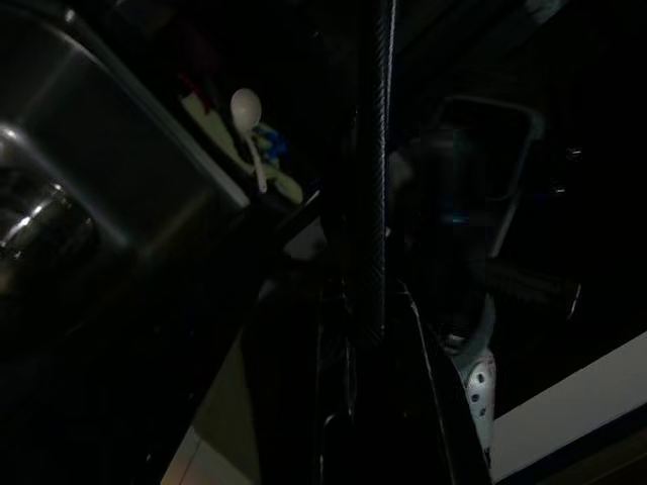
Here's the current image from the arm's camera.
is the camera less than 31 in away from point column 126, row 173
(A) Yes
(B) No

(A)

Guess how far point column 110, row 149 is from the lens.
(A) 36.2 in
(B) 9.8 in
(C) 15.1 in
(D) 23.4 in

(D)

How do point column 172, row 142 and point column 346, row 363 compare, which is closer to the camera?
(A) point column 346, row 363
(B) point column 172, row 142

(A)

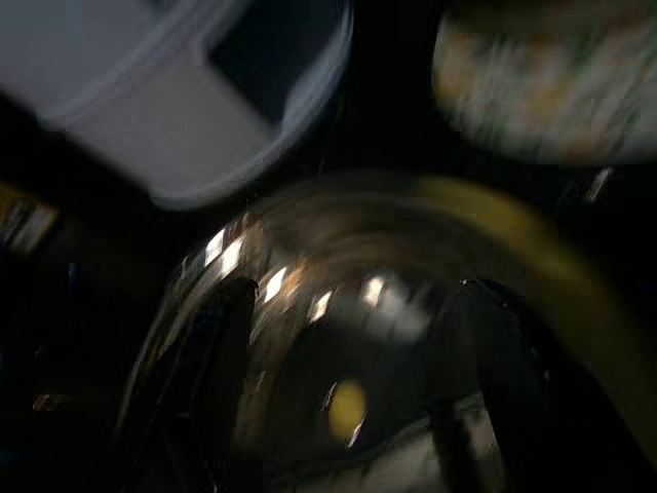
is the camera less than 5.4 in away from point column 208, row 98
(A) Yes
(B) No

(B)

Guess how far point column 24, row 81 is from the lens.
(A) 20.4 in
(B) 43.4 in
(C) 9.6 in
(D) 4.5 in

(C)

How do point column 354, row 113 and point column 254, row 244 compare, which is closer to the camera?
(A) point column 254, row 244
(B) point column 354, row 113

(A)

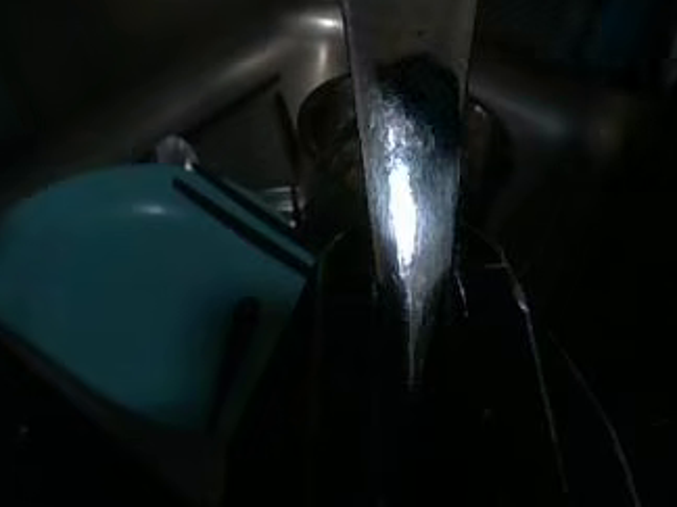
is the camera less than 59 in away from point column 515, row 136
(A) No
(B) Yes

(B)

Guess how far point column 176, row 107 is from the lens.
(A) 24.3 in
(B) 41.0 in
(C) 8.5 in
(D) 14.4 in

(A)

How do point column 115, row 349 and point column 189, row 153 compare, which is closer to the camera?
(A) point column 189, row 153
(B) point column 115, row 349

(B)

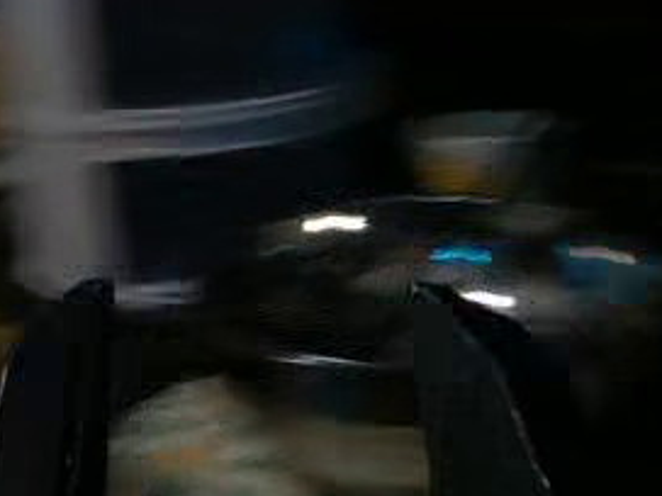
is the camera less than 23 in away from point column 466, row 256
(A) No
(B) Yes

(B)

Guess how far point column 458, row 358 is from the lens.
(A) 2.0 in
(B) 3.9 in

(B)

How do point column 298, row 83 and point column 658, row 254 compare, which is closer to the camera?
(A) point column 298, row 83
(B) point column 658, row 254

(B)

